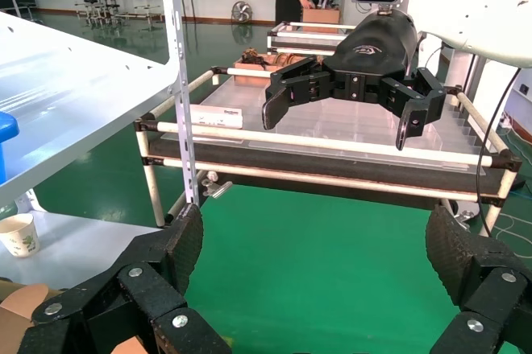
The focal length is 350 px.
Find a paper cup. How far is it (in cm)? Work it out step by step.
Pixel: (18, 235)
Endpoints: (11, 216), (21, 257)
Span in pixels = sqrt((21 - 11)^2 + (257 - 216)^2) = 42 px
True span ≈ 9.6 cm
Depth = focal length * true span / span in pixels = 350 * 9.6 / 42 = 80.0 cm
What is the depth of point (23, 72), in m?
0.524
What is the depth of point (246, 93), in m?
1.387
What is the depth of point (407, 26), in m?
0.344
